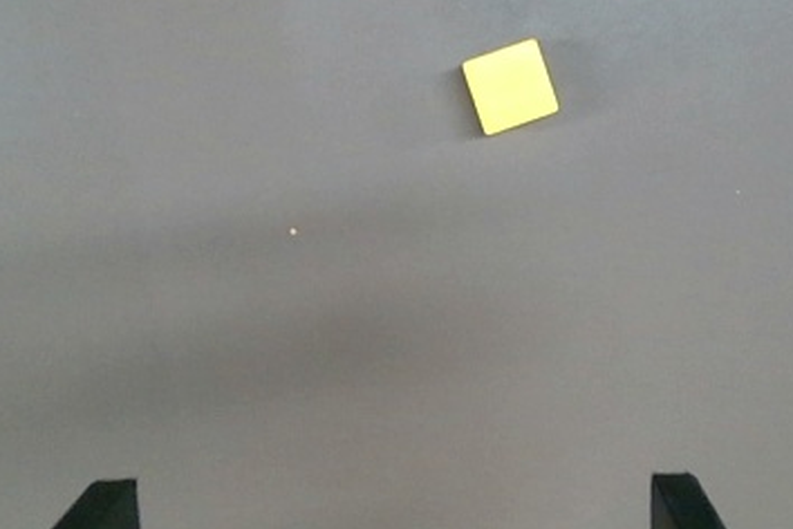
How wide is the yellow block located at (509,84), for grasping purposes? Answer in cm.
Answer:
5 centimeters
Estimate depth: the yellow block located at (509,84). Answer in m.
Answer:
0.54 meters
